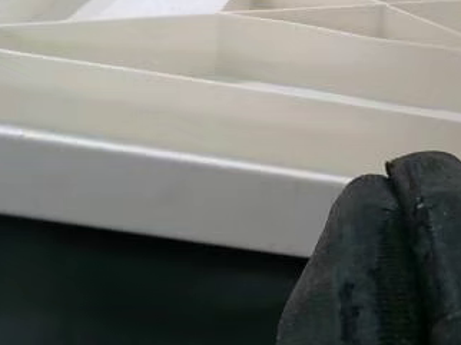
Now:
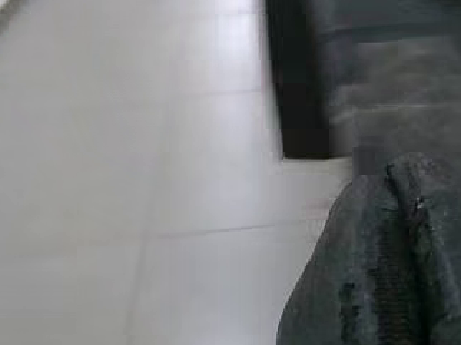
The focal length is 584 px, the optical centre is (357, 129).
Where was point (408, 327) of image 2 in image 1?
on the gripper
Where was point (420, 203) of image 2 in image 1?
on the gripper
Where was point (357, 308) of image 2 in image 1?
on the gripper
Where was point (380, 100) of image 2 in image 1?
out of view
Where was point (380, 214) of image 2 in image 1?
on the gripper
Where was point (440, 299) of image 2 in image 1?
on the gripper
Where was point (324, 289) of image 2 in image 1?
on the gripper
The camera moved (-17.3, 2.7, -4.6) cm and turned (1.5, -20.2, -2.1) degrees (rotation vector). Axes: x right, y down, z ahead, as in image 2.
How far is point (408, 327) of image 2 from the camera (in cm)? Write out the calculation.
In image 1: it moves with the camera, so can't triangulate
Estimated depth ≈ 6.3 cm
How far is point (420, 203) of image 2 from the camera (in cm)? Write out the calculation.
In image 1: it moves with the camera, so can't triangulate
Estimated depth ≈ 7.8 cm
